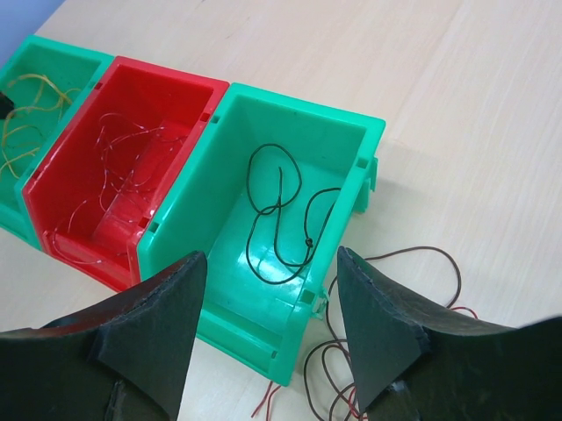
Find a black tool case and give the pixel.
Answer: No black tool case in this image
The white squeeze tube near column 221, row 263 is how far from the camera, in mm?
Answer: Not in this picture
